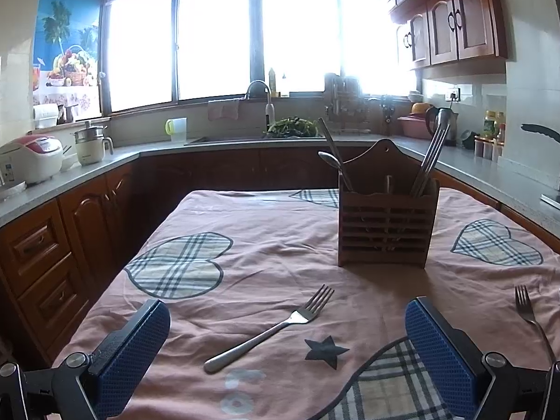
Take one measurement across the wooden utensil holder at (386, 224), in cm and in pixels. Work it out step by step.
Real size ≈ 19.2 cm
Edge pixels: (380, 264), (383, 138)
Apparent size = √((383 - 380)² + (264 - 138)²) = 126 px
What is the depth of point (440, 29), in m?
1.128
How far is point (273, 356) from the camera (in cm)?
26.2
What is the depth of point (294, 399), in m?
0.214
